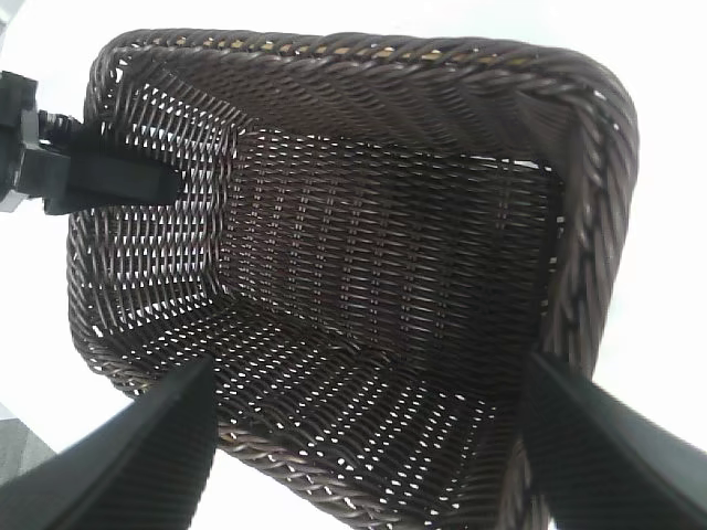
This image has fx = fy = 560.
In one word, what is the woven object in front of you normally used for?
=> Storage
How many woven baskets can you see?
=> There is one woven basket.
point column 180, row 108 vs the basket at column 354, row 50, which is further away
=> point column 180, row 108
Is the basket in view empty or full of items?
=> The basket is empty.
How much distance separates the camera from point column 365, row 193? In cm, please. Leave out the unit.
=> 34.4
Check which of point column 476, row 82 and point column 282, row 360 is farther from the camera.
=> point column 282, row 360
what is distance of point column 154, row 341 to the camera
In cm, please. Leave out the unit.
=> 34.4
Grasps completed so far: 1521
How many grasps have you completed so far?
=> I have completed 1521 grasps so far.
